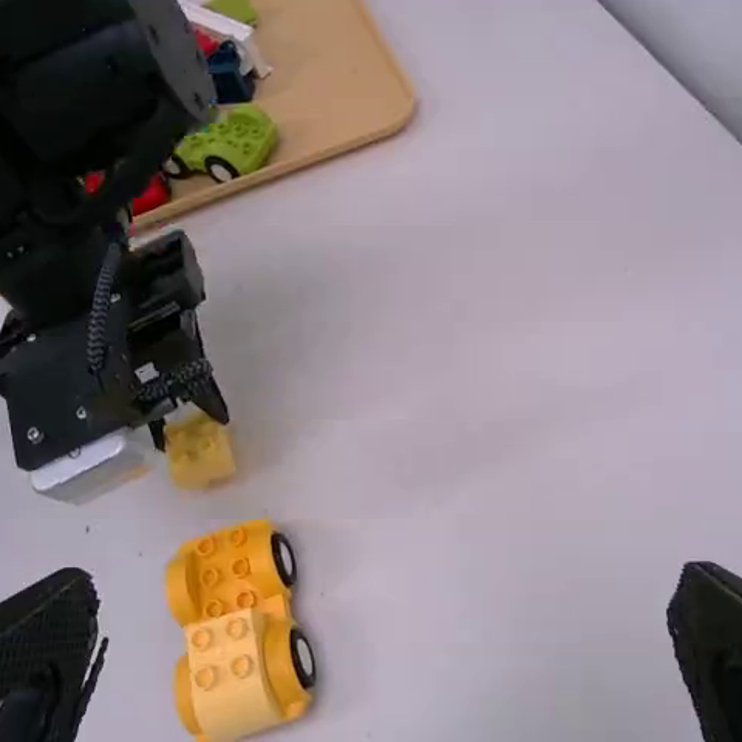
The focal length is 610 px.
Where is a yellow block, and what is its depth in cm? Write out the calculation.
Location: (200, 450)
Edge pixels: (193, 415), (206, 488)
Apparent size = √((206 - 193)² + (488 - 415)²) = 74 px
Physical size ≈ 4.2 cm
Depth = focal length × physical size / apparent size = 610 × 4.2 / 74 = 34.6 cm
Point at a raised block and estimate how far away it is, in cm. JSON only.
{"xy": [232, 674], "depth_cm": 25.8}
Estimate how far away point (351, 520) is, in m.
0.326
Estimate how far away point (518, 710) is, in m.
0.269
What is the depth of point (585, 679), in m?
0.270
